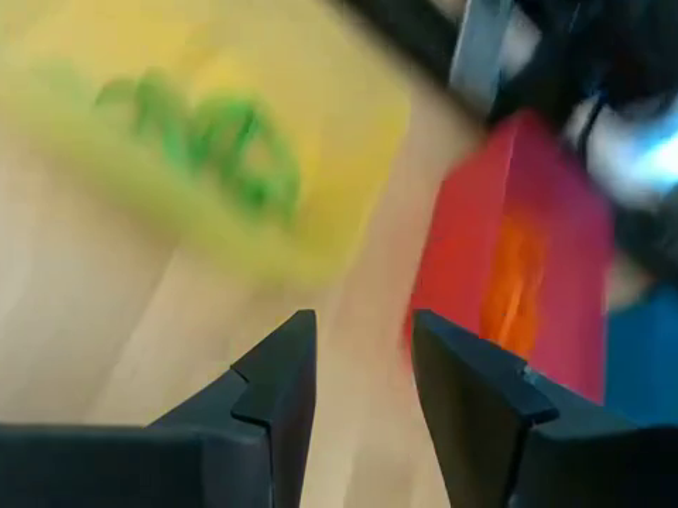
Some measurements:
How far back from the lens is point <367, 226> (centimetres)? Roughly is fine. 30 cm
From this vantage point, how far off is point <451, 35> (centimetres)? Roughly is fine. 39 cm
Depth of point <466, 100> from the viewer (centimetres)? Roughly is fine. 38 cm
